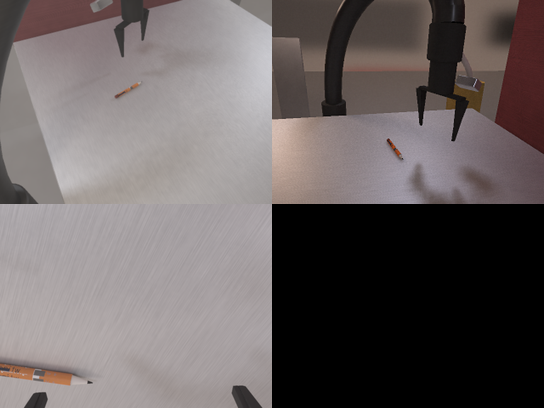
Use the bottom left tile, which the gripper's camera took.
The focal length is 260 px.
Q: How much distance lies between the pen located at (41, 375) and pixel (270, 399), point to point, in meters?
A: 0.203 m
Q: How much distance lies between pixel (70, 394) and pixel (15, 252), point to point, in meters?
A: 0.130 m
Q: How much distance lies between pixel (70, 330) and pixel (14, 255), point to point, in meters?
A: 0.065 m
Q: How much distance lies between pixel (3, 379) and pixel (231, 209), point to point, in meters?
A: 0.216 m
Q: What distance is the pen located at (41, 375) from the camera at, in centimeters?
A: 20.5 cm
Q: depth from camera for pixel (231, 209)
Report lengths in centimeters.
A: 15.3 cm
